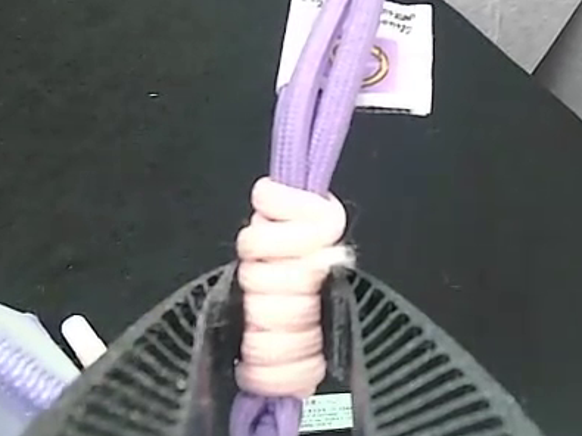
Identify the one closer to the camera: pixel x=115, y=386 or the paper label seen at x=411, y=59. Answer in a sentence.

Between pixel x=115, y=386 and the paper label seen at x=411, y=59, the one closer to the camera is pixel x=115, y=386.

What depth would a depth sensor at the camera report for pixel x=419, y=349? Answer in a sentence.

By my estimate, pixel x=419, y=349 is 10 cm from the camera.

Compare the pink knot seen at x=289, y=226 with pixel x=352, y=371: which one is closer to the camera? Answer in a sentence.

Between the pink knot seen at x=289, y=226 and pixel x=352, y=371, the one more in the foreground is pixel x=352, y=371.

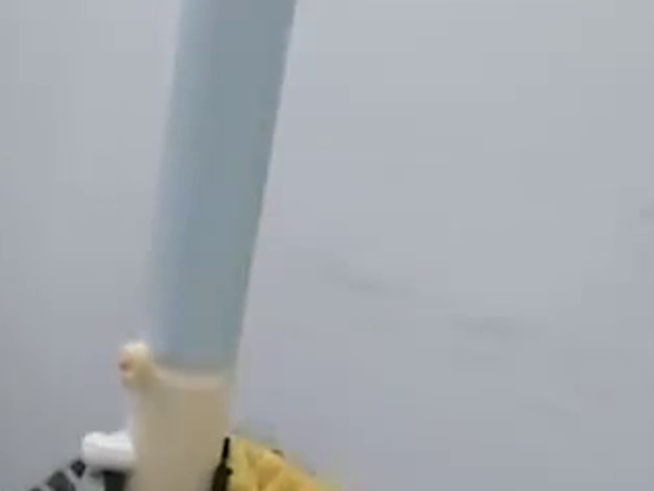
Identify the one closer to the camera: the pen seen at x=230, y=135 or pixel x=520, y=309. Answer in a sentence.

Between the pen seen at x=230, y=135 and pixel x=520, y=309, the one closer to the camera is the pen seen at x=230, y=135.

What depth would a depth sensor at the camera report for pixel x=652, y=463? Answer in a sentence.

By my estimate, pixel x=652, y=463 is 60 cm from the camera.

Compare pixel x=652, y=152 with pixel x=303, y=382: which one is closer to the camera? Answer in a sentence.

Between pixel x=652, y=152 and pixel x=303, y=382, the one more in the foreground is pixel x=652, y=152.

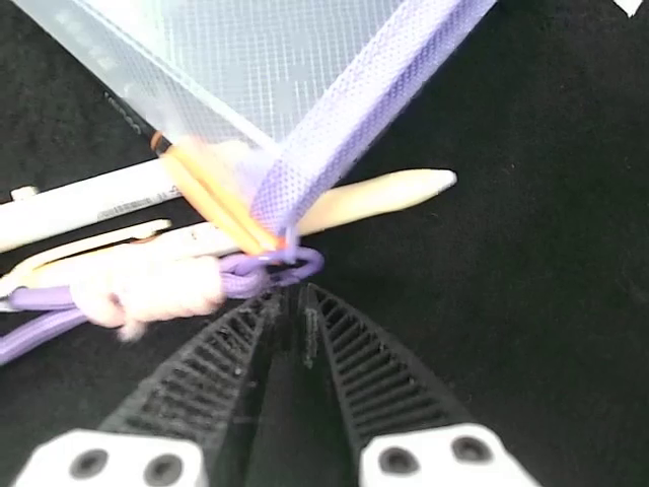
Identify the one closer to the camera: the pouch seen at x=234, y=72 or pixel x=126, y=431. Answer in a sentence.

Between the pouch seen at x=234, y=72 and pixel x=126, y=431, the one closer to the camera is pixel x=126, y=431.

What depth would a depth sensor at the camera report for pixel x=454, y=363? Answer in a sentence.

By my estimate, pixel x=454, y=363 is 14 cm from the camera.

